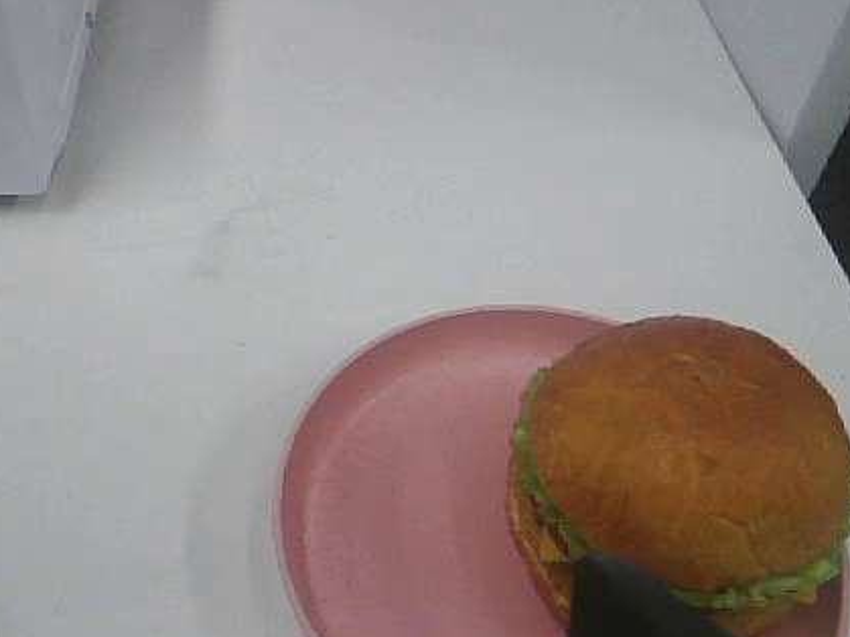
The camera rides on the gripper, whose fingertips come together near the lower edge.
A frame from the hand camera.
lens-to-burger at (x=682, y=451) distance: 30.6 cm
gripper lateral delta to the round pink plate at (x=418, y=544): right: 6.0 cm
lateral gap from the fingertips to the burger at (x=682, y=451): right: 12.5 cm
